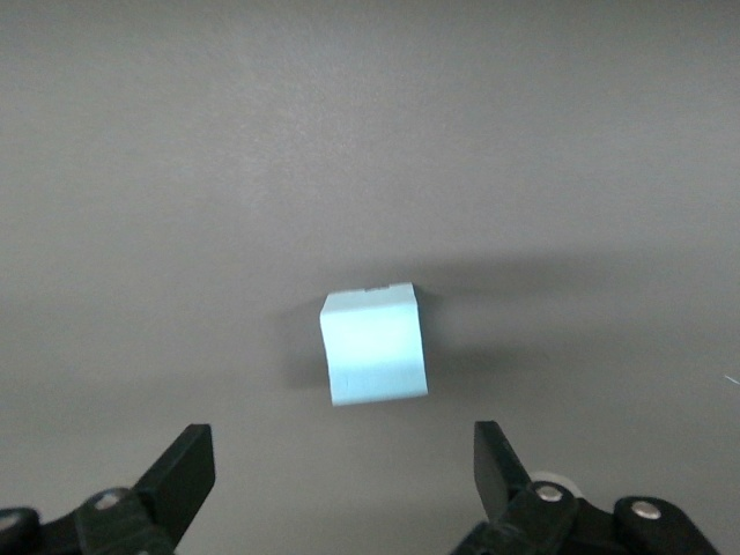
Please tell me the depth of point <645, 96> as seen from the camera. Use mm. 302 mm, roughly.
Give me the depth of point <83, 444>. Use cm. Close to 35.3 cm.
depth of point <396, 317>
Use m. Around 0.271 m.
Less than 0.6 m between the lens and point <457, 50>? Yep
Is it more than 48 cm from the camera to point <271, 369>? Nope
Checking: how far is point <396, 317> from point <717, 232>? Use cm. That's roughly 24.4 cm.
